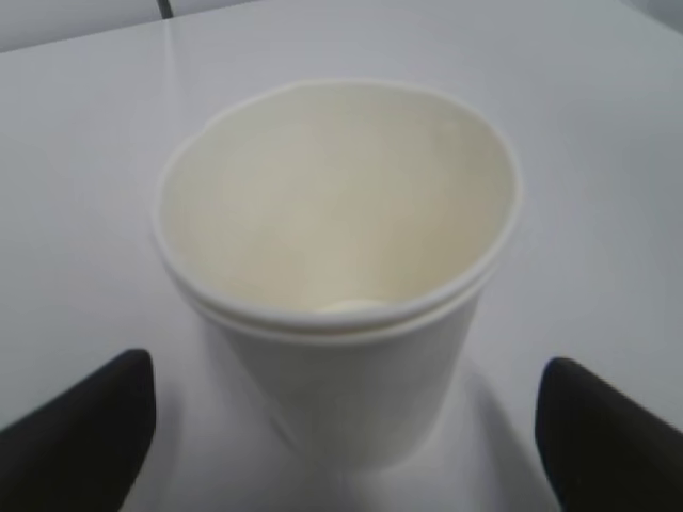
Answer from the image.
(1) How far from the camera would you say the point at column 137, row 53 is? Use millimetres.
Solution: about 339 millimetres
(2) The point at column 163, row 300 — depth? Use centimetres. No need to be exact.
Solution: about 19 centimetres
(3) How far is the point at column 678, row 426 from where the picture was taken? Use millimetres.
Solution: about 144 millimetres
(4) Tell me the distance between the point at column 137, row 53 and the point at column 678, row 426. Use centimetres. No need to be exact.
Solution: about 34 centimetres
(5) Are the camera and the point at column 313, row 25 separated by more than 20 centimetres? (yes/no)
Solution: yes
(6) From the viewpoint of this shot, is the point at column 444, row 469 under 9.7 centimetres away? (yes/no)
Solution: no
